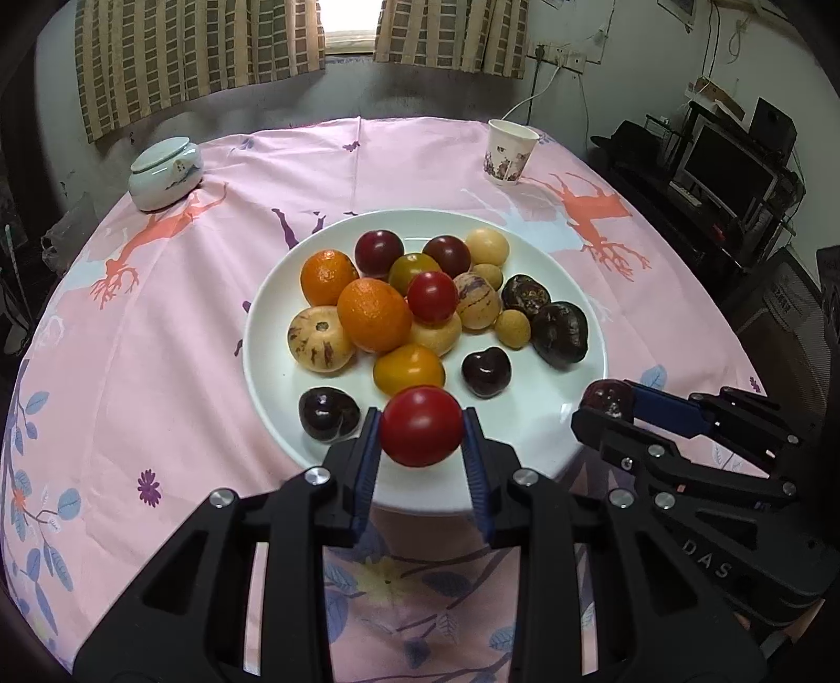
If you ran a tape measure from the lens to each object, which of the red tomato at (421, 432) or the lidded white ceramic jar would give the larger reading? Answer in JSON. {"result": "the lidded white ceramic jar"}
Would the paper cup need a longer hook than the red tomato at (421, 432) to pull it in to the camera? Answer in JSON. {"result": "yes"}
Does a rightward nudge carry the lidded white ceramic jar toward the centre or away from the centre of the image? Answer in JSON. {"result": "toward the centre"}
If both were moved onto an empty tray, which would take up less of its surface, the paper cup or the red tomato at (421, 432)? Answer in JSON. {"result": "the red tomato"}
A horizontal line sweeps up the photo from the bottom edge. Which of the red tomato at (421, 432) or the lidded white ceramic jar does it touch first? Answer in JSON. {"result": "the red tomato"}
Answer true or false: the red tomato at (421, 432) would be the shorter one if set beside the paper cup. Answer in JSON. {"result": "true"}
